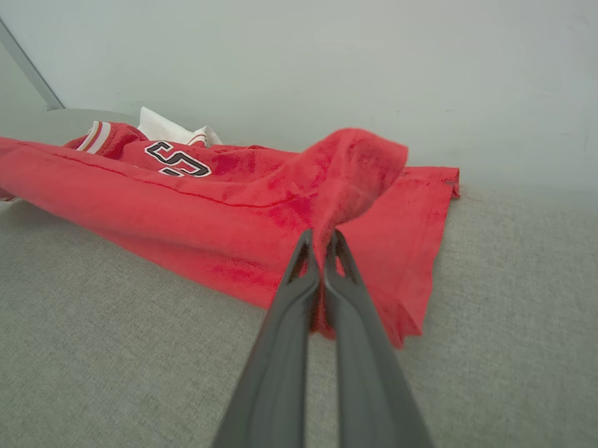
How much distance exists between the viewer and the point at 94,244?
0.276 metres

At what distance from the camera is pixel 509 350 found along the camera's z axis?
0.542 ft

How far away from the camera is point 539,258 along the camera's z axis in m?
0.206

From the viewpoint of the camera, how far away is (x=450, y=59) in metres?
0.349

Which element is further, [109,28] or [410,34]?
[109,28]

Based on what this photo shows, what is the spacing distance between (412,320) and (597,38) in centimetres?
34.5

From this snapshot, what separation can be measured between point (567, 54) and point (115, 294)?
482 mm

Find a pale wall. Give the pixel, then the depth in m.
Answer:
(358,55), 0.403 m

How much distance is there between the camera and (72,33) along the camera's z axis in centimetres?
67.7

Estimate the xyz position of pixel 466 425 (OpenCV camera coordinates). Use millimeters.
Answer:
(84, 102, 145)

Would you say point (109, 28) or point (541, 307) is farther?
point (109, 28)

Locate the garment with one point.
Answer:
(170,198)

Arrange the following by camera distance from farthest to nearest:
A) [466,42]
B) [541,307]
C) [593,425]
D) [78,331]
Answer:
[466,42]
[78,331]
[541,307]
[593,425]

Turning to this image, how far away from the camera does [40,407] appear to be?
0.186 meters

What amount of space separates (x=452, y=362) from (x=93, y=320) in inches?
9.40

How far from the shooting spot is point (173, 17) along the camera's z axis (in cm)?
51.1

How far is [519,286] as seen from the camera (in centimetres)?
19.2

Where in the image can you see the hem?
(352,168)

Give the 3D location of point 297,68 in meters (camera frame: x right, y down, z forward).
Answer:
(-0.002, -0.238, 0.461)

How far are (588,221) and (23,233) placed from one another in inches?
20.19
